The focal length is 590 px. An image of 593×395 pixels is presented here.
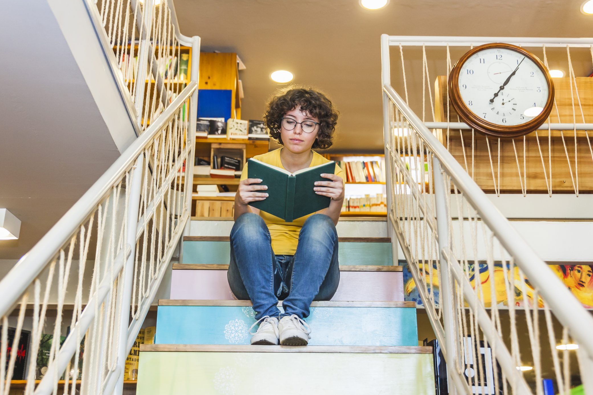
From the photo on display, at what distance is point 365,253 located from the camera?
2357 mm

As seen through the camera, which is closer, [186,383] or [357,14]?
[186,383]

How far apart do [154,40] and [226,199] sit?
1.86 metres

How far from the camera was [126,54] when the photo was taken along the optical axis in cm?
358

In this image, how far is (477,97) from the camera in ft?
8.54

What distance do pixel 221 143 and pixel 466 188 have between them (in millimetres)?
3021

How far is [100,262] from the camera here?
1.30 metres

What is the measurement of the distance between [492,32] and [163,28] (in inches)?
105

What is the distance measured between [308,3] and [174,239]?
2246 millimetres

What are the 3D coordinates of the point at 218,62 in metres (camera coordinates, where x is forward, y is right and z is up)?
(4.44, -0.59, 1.02)

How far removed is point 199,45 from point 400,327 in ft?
5.86

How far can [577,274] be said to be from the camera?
2.47 meters

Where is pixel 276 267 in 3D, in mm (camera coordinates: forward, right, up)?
(1864, -63, -222)

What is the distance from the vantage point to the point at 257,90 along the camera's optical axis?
5.05 m

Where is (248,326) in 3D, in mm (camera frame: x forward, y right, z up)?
(1785, -146, -391)

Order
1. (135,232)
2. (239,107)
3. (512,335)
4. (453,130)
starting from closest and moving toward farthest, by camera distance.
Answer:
(512,335) → (135,232) → (453,130) → (239,107)

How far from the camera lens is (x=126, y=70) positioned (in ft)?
11.3

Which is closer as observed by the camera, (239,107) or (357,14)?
(357,14)

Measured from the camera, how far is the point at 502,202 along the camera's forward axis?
2.40 m

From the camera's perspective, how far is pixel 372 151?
21.1 ft

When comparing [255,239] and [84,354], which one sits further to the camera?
[255,239]

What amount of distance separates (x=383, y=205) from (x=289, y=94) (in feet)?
11.7

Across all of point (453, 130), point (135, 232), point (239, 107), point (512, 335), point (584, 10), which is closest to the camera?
point (512, 335)
